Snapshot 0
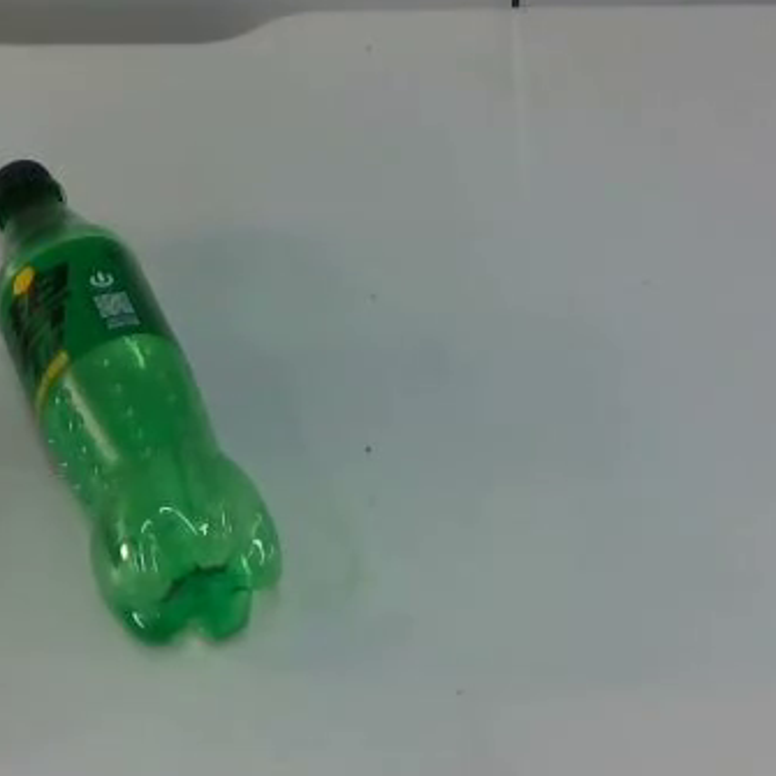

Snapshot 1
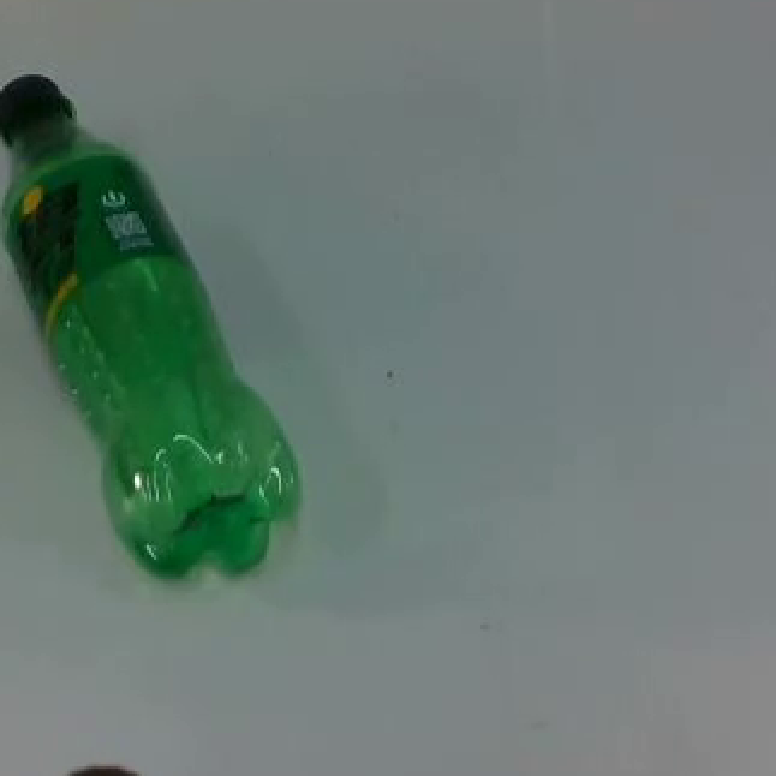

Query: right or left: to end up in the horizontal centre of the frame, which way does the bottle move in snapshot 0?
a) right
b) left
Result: a
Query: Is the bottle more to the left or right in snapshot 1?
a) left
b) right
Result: a
